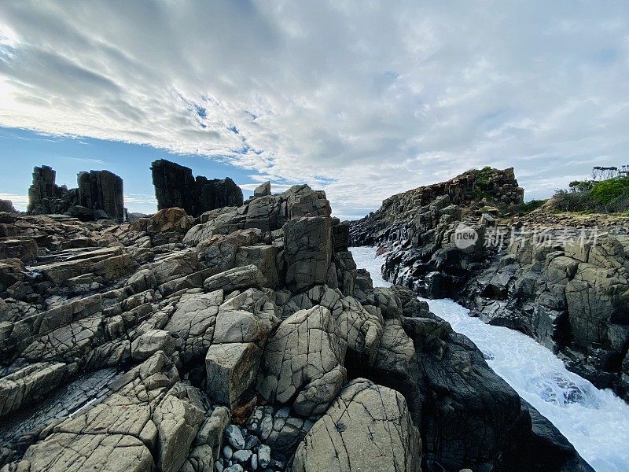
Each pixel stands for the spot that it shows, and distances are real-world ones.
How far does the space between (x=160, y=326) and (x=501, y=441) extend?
17.2 m

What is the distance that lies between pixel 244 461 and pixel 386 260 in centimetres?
4426

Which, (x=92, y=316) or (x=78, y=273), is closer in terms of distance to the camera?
(x=92, y=316)

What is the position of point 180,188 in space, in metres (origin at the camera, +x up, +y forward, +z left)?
(6.98, 37.44, 19.68)

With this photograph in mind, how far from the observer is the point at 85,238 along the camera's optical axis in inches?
733

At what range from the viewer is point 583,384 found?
739 inches

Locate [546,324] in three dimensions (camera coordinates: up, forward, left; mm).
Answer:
(-7708, 22219, -20178)

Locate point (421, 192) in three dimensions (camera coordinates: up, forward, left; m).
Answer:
(12.88, 75.25, -31.67)

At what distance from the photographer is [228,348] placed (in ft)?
31.5

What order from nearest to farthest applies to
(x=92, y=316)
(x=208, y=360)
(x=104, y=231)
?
1. (x=208, y=360)
2. (x=92, y=316)
3. (x=104, y=231)

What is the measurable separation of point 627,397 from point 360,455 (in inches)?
884

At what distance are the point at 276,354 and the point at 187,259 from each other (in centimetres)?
857

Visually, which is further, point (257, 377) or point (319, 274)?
point (319, 274)

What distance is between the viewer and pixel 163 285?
44.2 feet

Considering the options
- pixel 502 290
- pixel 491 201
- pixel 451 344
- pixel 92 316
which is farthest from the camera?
pixel 491 201

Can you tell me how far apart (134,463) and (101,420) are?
2.05 metres

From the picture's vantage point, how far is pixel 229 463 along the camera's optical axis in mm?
7496

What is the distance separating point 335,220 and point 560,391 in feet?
68.0

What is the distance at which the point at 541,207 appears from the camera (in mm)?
57875

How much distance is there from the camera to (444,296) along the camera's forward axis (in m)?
35.2

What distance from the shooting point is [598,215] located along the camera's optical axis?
41438 mm

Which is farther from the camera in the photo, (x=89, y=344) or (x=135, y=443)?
(x=89, y=344)

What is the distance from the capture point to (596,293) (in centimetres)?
1942
